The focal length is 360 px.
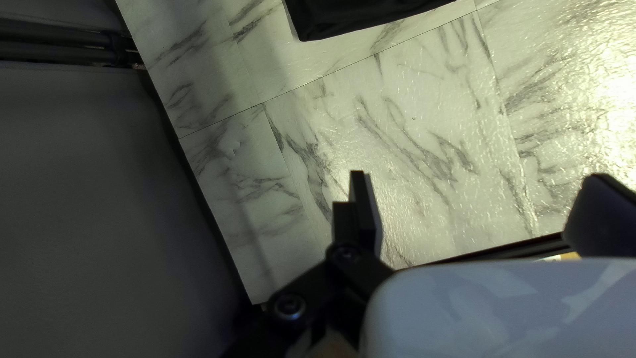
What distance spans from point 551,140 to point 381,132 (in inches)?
8.34

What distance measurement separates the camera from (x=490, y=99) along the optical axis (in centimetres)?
45.5

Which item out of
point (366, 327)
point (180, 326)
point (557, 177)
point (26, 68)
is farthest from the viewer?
point (180, 326)

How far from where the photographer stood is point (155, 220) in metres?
0.52

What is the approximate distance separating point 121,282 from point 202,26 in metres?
0.37

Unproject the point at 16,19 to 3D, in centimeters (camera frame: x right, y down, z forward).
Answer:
(-34.7, -19.3, 40.9)

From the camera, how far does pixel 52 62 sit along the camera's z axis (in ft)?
1.46

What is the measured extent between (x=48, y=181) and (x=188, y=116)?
8.45 inches

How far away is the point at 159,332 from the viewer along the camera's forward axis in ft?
1.53

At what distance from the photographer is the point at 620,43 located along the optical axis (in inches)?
16.06

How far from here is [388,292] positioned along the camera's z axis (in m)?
0.07

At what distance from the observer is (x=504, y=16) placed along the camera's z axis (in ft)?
1.40

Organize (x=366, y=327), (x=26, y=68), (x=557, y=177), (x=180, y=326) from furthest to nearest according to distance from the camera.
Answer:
1. (x=180, y=326)
2. (x=557, y=177)
3. (x=26, y=68)
4. (x=366, y=327)

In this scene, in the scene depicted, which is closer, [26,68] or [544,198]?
[26,68]

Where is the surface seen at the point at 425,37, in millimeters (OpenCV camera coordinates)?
(135, -190, 454)

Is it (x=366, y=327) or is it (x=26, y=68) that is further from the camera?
(x=26, y=68)

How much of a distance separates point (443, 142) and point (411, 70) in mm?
104

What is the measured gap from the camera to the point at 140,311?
45.1cm

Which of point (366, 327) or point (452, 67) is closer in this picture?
point (366, 327)

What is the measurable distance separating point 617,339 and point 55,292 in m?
0.46

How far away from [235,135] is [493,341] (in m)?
0.52

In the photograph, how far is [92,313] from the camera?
398 mm

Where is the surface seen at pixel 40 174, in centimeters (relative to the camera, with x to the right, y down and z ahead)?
(-30.7, -1.4, 39.2)
